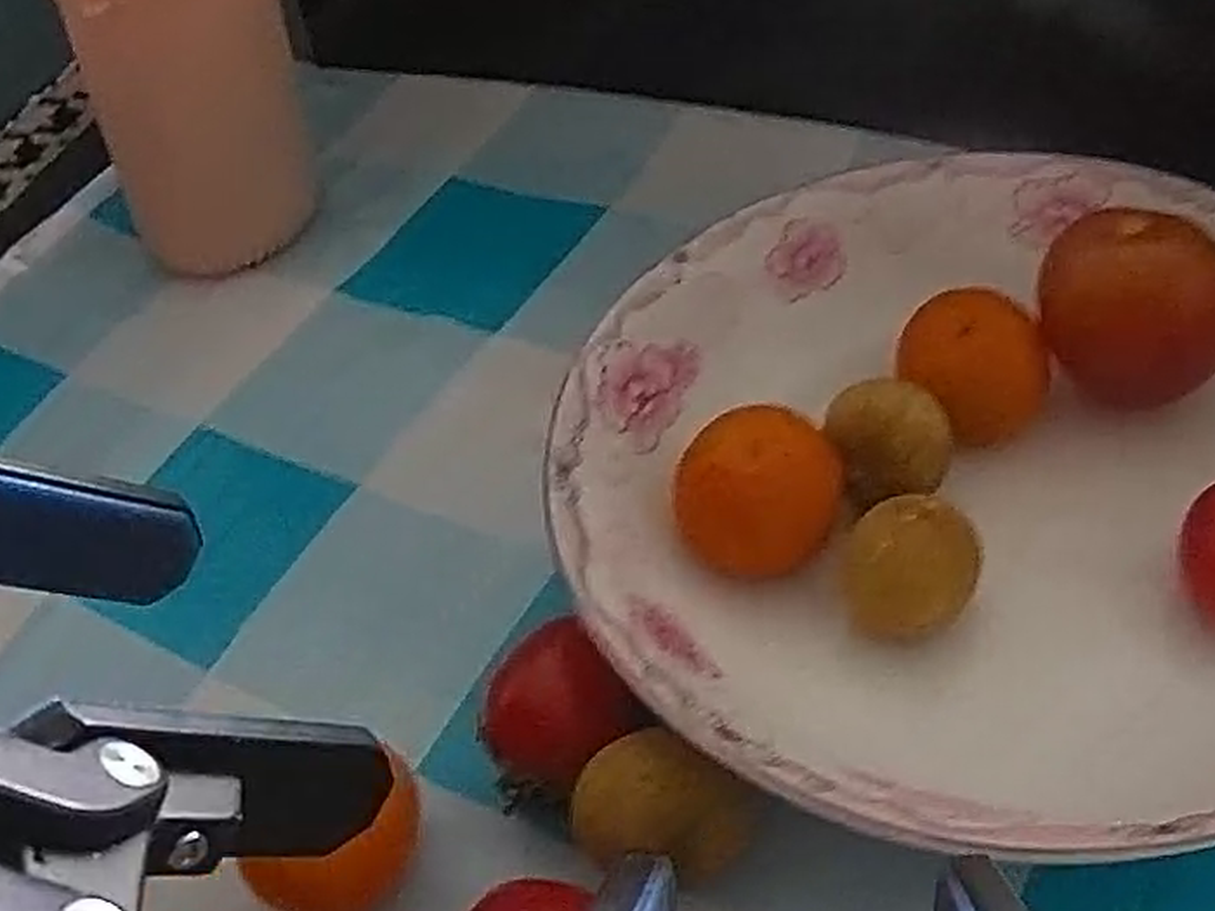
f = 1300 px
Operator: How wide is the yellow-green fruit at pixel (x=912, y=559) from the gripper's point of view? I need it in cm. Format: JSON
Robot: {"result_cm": 2.5}
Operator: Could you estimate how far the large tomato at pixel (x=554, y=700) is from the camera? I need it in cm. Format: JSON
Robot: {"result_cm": 21.7}
